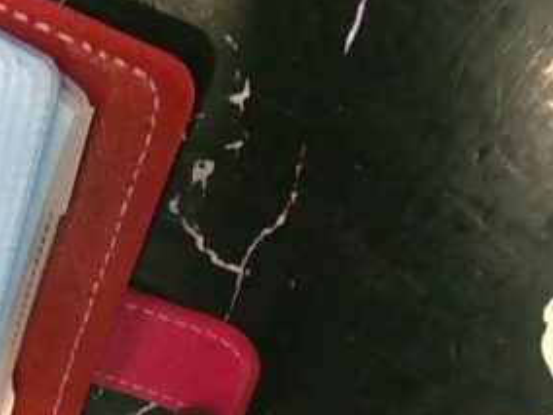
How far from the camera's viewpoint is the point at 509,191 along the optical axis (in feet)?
0.391

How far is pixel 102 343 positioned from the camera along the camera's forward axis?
0.432 feet

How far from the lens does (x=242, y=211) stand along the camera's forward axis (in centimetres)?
12.7

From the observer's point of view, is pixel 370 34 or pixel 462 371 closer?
pixel 370 34

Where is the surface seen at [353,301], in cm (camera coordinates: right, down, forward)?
(1.2, 1.5, 13.2)

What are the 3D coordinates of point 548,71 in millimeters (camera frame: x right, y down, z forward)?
(34, -17, 111)

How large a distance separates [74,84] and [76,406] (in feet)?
0.185

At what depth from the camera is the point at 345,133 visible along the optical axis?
0.119m

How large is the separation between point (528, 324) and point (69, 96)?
7.5 centimetres

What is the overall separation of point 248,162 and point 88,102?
0.024m

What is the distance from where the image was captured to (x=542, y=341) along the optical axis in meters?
0.131

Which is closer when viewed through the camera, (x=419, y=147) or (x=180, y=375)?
(x=419, y=147)

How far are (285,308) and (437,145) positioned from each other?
3.6 centimetres

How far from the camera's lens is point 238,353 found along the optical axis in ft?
0.447

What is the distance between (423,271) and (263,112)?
0.111 ft

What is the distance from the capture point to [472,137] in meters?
0.116

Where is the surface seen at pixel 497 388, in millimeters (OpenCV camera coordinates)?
(36, 29, 136)

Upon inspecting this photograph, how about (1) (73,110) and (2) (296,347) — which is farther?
(2) (296,347)

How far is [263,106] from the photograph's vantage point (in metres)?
0.119

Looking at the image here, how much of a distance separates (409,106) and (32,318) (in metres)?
0.065

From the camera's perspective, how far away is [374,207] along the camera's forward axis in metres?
0.124
